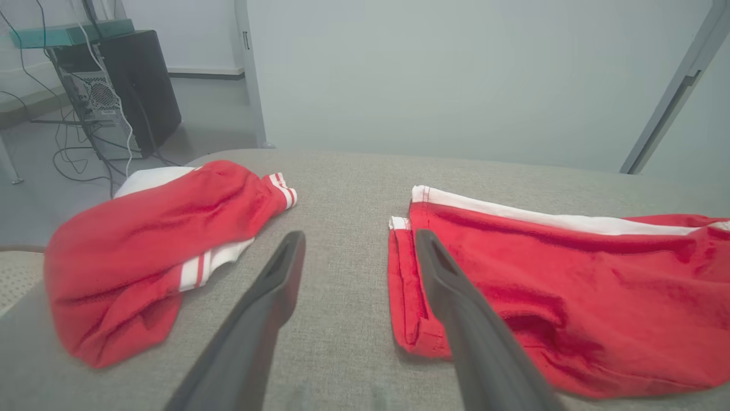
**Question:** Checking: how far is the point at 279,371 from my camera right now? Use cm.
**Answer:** about 17.3cm

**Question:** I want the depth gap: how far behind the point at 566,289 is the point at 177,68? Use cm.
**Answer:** about 187.4cm

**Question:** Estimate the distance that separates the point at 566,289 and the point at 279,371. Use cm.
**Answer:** about 20.8cm

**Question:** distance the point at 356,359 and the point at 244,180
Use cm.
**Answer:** about 19.7cm

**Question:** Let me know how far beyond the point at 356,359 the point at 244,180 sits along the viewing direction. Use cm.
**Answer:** about 10.6cm

